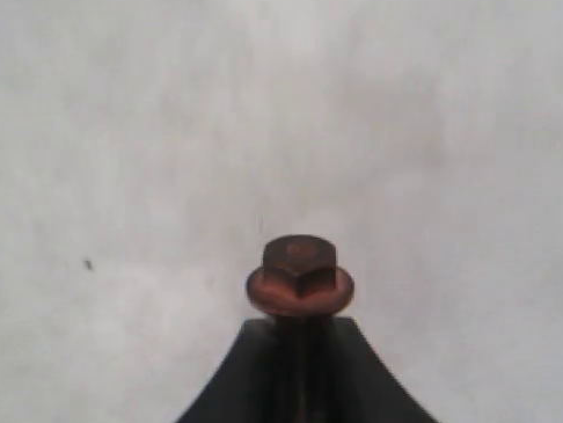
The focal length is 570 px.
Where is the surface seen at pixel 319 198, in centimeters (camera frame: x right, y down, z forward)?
(1.6, -0.6, 24.6)

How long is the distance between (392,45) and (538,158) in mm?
86

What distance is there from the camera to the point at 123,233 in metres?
0.23

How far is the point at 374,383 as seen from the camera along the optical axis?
0.09 metres

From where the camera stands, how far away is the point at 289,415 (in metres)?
0.11

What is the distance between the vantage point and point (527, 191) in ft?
0.86

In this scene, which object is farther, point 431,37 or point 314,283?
point 431,37

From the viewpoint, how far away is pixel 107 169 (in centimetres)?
23.3

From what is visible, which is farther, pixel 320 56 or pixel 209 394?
pixel 320 56

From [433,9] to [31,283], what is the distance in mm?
204

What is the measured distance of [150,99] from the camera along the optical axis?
235 mm

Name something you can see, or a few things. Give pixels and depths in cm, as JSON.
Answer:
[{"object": "cloth", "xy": [477, 119], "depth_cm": 25.8}, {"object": "bolt", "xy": [300, 276], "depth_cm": 10.2}]

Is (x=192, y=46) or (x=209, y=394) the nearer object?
(x=209, y=394)

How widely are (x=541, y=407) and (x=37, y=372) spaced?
0.22 meters

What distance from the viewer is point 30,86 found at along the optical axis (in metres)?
0.23

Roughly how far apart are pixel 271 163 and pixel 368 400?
16.8 cm

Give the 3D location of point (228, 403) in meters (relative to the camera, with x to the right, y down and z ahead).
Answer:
(-0.008, 0.028, 0.083)

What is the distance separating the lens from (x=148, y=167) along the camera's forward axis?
0.771 ft
